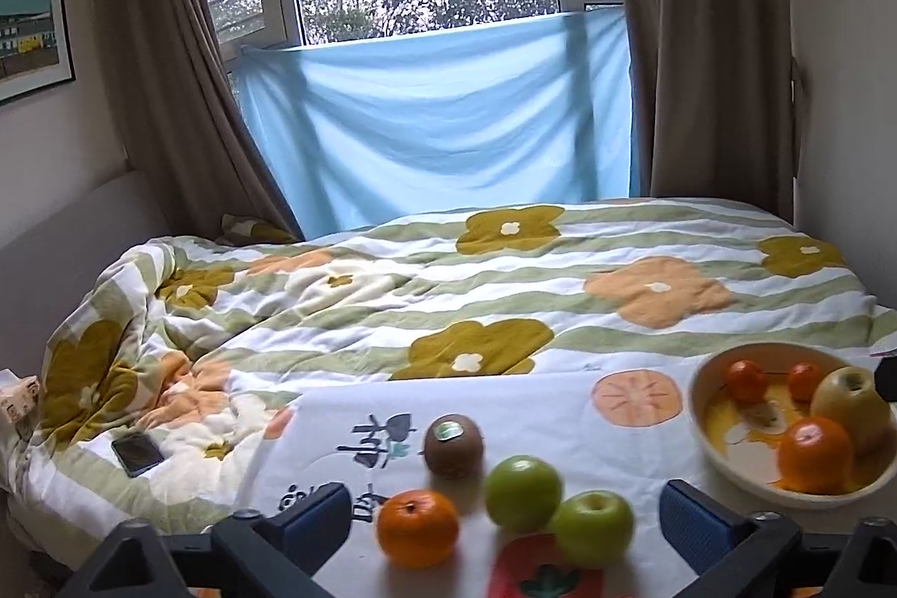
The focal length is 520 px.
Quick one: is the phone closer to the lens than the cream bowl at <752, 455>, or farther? farther
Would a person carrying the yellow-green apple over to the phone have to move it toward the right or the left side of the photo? left
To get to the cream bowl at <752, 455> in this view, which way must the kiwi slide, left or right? right
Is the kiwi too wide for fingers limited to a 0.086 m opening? no
